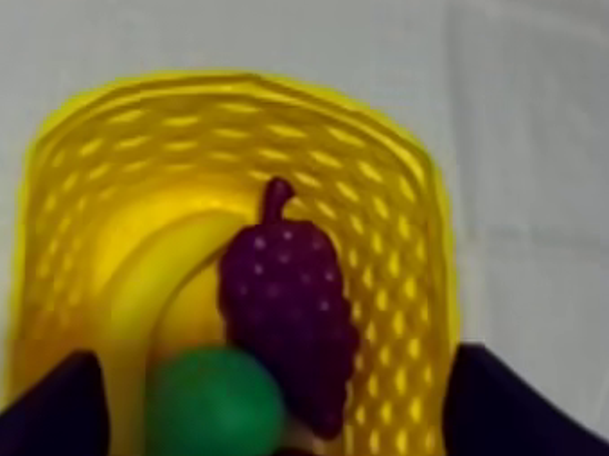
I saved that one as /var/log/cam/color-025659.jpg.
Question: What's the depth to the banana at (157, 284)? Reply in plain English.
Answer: Seen from the camera, the banana at (157, 284) lies at a depth of 348 mm.

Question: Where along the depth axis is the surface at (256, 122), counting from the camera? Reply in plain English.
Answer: The photo places the surface at (256, 122) at a depth of 319 mm.

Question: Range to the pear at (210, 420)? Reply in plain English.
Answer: The photo places the pear at (210, 420) at a depth of 278 mm.

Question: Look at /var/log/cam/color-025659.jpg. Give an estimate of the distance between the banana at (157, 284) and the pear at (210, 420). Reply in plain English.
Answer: The pear at (210, 420) lies at a distance from the banana at (157, 284) of about 94 mm.

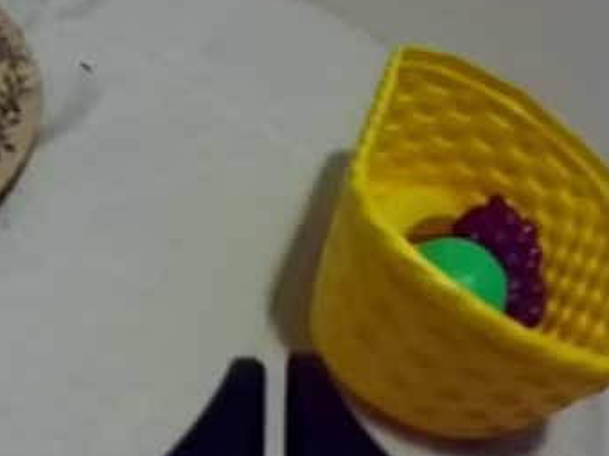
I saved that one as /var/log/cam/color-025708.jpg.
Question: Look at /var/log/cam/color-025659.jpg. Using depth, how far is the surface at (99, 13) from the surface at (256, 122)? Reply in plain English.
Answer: The vector from the surface at (99, 13) to the surface at (256, 122) has a length of 156 mm.

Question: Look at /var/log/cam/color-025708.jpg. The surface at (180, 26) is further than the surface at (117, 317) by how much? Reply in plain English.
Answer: How much farther the surface at (180, 26) is than the surface at (117, 317) from the camera: 193 mm.

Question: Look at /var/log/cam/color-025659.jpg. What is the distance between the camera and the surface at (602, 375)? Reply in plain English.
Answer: Looking through the camera, the surface at (602, 375) is about 407 mm away.

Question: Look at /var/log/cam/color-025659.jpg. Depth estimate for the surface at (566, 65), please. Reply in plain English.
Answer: The range from the camera to the surface at (566, 65) is 485 mm.

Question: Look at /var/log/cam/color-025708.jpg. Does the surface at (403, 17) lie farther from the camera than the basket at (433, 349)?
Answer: yes

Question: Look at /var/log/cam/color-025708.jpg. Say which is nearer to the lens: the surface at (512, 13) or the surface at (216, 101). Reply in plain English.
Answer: Of the surface at (512, 13) and the surface at (216, 101), the camera is closer to the surface at (216, 101).

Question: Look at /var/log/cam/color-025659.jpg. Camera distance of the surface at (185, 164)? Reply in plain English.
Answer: In camera coordinates, the surface at (185, 164) has a depth of 348 mm.

